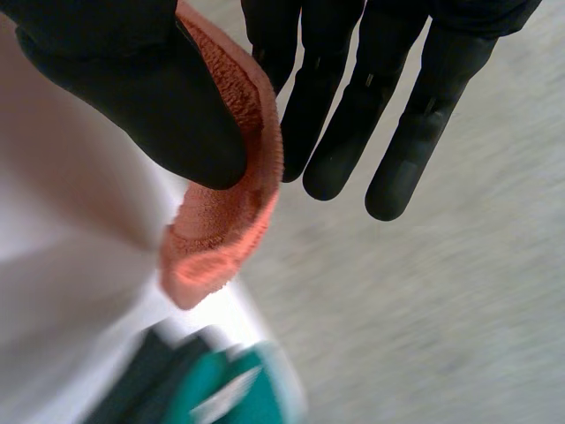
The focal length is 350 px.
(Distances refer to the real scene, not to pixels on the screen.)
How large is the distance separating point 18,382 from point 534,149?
0.672 metres

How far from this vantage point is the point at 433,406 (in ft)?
1.938

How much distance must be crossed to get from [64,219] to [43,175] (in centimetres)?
5.0

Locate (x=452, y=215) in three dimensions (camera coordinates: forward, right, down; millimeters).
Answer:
(553, 276, 11)

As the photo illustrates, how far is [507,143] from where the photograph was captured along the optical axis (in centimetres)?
53.1

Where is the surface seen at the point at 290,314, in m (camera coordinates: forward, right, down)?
(0.603, 0.020, 0.182)

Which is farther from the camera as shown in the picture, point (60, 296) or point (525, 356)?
point (525, 356)

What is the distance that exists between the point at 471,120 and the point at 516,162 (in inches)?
3.77

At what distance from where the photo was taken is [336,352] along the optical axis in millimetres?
601

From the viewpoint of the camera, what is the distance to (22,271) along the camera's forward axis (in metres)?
0.276

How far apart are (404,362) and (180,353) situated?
1.409ft

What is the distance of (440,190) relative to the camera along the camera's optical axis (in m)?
0.551

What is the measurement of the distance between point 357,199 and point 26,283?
0.446 meters

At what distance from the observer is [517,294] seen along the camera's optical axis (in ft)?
1.818

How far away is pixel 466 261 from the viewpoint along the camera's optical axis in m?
0.558

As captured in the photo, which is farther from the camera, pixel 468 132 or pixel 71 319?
pixel 468 132

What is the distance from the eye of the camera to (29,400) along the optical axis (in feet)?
0.766

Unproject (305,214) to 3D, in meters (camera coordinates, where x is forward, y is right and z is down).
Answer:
(0.581, 0.042, 0.008)

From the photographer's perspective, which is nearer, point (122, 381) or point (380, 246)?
point (122, 381)

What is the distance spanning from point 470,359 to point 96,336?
566mm

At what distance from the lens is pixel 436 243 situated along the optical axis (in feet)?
1.839
